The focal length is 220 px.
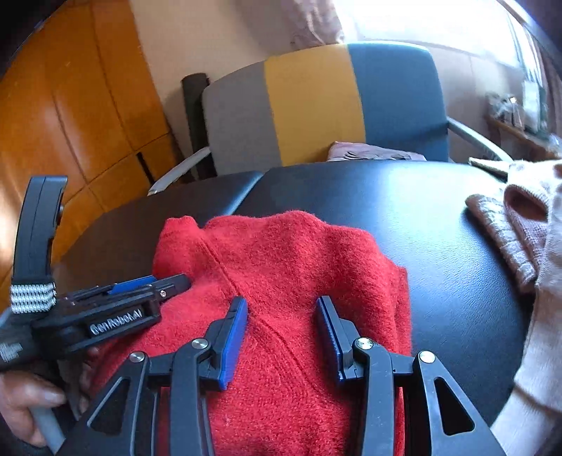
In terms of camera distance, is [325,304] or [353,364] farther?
[325,304]

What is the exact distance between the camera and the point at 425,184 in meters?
0.256

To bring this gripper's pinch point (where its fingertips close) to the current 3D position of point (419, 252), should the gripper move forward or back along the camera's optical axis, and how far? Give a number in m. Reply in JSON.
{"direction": "forward", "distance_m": 0.046}

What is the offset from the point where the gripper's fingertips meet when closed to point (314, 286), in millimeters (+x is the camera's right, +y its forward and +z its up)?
(20, 1, 11)

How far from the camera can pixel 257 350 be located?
0.098 meters

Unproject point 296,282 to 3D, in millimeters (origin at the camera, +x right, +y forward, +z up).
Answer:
(10, 132, -24)

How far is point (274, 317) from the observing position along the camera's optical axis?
0.116 meters

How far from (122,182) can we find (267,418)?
4.580 feet

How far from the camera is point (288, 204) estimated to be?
302mm

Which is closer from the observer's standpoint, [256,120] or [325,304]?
[325,304]

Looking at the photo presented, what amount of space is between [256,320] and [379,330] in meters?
0.067

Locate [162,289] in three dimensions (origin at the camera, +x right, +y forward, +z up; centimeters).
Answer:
(-8.7, 13.9, -3.3)

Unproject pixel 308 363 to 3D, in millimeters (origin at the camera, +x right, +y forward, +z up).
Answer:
(13, 87, -55)

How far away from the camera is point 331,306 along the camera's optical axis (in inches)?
4.22

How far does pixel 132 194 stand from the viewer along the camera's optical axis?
106.8cm

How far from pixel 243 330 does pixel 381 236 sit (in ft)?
0.553

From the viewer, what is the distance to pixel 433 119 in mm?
496

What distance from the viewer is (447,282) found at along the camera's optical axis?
0.141 m

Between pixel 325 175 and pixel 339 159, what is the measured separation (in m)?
0.381

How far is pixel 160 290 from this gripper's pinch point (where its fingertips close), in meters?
0.089

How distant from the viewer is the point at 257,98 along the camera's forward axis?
701 mm

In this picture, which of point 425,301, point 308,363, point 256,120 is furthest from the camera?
point 256,120

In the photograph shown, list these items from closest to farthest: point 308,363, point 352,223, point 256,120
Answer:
point 308,363 → point 352,223 → point 256,120

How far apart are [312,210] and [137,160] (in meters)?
1.326

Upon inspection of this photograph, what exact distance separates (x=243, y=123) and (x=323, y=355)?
901mm

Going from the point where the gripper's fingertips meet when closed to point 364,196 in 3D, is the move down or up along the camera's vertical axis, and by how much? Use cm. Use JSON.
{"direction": "up", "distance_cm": 10.0}

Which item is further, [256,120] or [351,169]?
[256,120]
